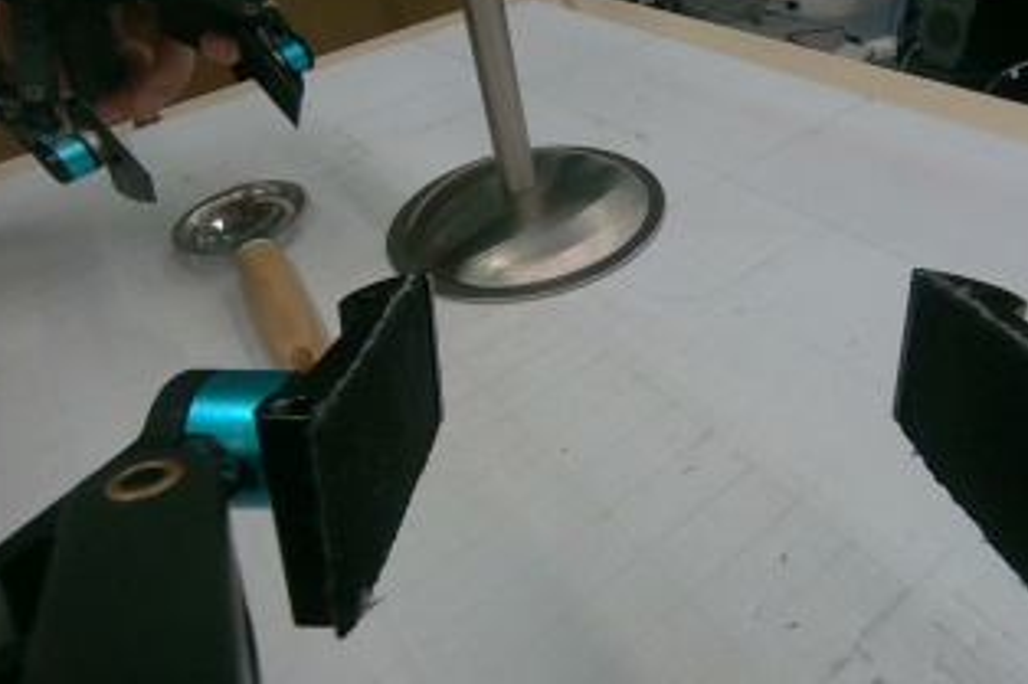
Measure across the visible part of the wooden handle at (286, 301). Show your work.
True size ≈ 2.2 cm
Opposite edges: (257, 314), (305, 294)
Size in the image = √((305 - 257)² + (314 - 294)²) = 52 px
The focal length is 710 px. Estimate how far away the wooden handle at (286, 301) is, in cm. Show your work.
Depth = focal length · true size / size in the image = 710 · 2.2 / 52 = 30.0 cm
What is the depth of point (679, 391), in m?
0.268
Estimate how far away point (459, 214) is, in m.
0.380
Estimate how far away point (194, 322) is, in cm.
34.3
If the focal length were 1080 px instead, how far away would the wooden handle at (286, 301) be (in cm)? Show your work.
Depth = focal length · true size / size in the image = 1080 · 2.2 / 52 = 45.7 cm
